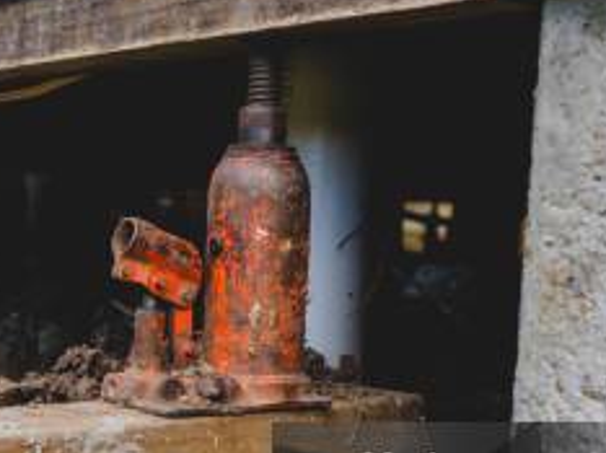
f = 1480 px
Input: What would you say the width of the orange hydraulic bottle jack at [231, 280] is? Round it.
Output: 13 centimeters.
Input: Next: overall length of the orange hydraulic bottle jack at [231, 280]. Round it.
Output: 24 centimeters.
